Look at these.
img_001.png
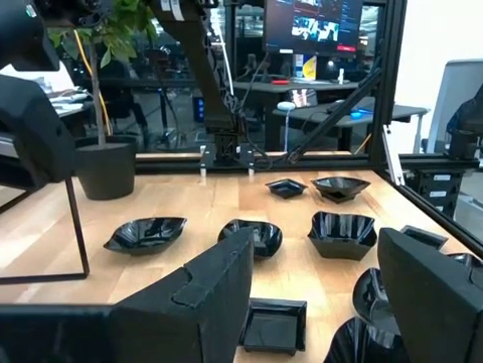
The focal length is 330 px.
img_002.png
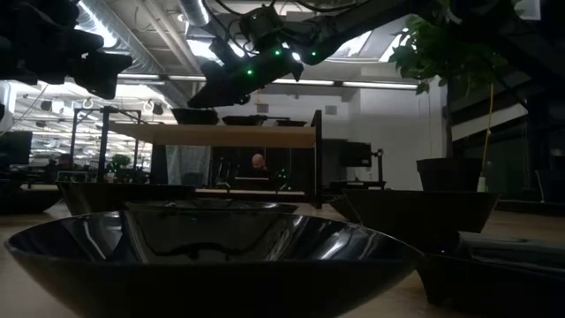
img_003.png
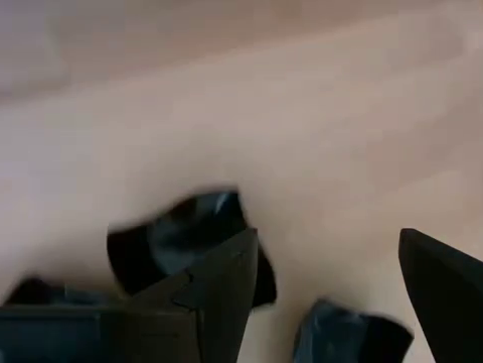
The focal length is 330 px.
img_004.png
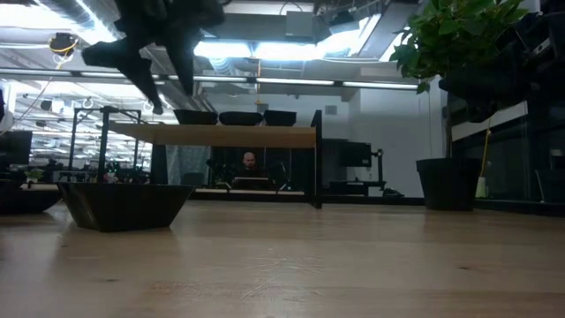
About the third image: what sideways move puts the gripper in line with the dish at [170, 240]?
9.0 cm left
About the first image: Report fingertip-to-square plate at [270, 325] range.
23.7 cm
